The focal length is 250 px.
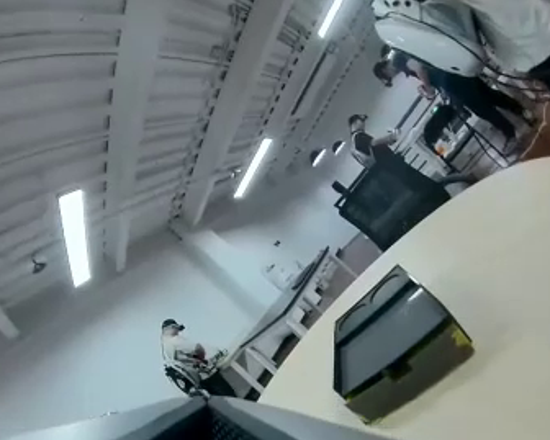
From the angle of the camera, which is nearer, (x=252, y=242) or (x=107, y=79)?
(x=107, y=79)

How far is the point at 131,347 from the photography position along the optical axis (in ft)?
7.767

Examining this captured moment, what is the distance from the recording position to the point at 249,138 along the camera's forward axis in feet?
15.056

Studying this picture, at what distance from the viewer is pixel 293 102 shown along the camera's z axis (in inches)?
184.09

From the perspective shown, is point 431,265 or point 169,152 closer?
point 431,265

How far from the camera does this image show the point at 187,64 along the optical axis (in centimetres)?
227.2

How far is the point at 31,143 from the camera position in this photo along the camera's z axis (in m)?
1.252

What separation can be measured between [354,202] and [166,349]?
87.89 inches

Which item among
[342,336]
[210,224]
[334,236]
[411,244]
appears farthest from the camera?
[334,236]

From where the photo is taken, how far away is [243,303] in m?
3.867

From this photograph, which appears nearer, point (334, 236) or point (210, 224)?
point (210, 224)

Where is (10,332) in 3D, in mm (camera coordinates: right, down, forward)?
(-2773, 1120, 1450)

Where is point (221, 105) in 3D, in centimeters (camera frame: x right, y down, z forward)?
(-62.4, -150.4, 308.8)

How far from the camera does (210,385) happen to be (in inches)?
83.12

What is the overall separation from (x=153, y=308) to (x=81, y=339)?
1.059m

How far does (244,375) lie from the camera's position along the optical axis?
2.166 meters

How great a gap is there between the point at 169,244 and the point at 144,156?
1768 mm

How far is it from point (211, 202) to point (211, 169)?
1534 millimetres

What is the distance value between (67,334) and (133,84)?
109.65 inches

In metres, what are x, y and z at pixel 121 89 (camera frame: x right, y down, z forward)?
(-1.148, -1.122, 1.665)

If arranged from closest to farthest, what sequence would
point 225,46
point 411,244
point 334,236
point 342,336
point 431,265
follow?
point 342,336
point 431,265
point 411,244
point 225,46
point 334,236

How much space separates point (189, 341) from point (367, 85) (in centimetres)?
560.9

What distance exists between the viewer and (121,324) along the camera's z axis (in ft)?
8.174
